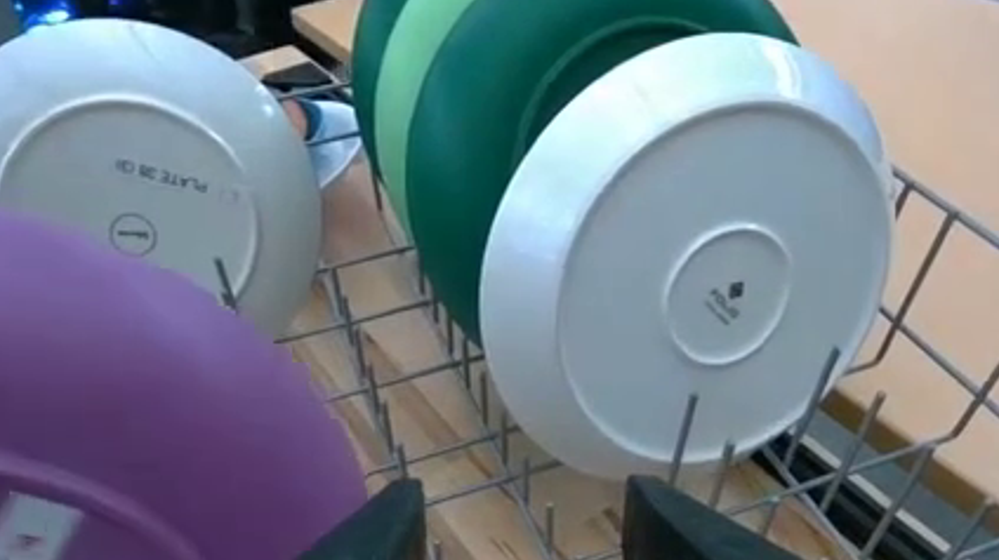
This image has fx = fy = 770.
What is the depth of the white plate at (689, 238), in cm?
36.3
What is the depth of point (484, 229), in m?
0.37
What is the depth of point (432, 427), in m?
0.52
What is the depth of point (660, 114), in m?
0.32
